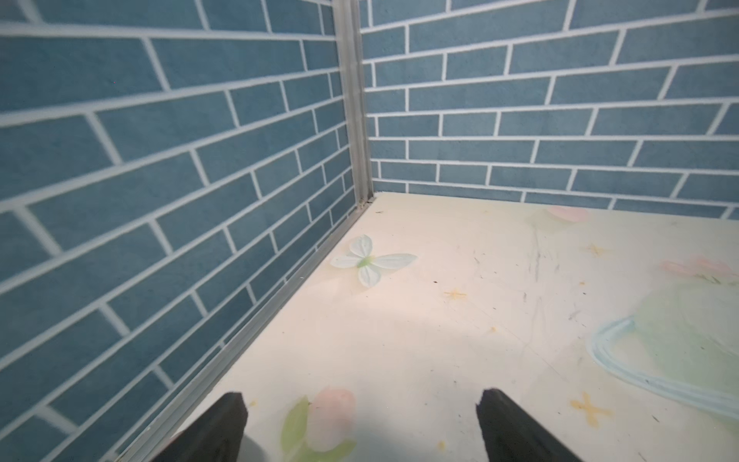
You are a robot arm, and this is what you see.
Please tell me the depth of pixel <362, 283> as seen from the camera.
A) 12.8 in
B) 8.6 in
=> A
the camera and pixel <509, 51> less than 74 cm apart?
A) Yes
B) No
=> A
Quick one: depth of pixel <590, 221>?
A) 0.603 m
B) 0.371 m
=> B
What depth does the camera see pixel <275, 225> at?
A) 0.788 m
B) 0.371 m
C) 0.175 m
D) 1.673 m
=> B
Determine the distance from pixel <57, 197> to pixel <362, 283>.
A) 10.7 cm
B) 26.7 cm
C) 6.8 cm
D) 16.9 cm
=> B
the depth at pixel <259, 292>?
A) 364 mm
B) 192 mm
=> A
